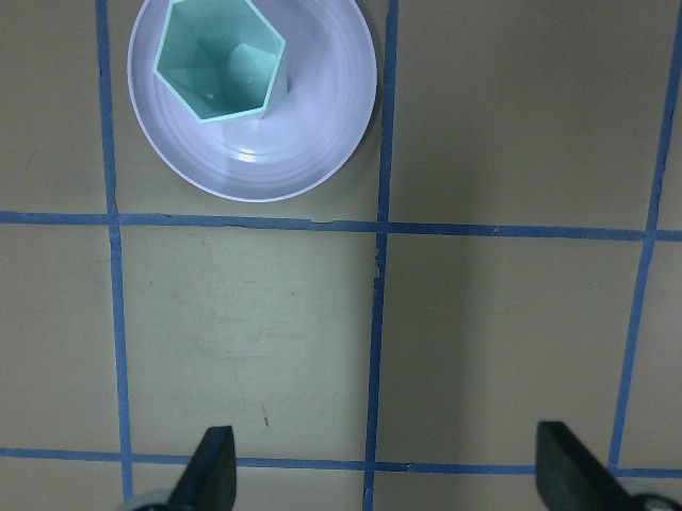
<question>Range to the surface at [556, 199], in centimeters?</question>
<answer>Roughly 44.1 cm.</answer>
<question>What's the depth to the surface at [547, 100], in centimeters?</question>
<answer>Roughly 42.5 cm.</answer>
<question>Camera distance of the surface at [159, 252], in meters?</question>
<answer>Roughly 0.453 m.</answer>
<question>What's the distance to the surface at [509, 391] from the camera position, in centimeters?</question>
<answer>Roughly 47.8 cm.</answer>
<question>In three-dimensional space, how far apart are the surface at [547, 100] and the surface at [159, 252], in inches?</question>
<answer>Roughly 14.5 in.</answer>
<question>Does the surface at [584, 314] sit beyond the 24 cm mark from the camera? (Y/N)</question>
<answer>Y.</answer>
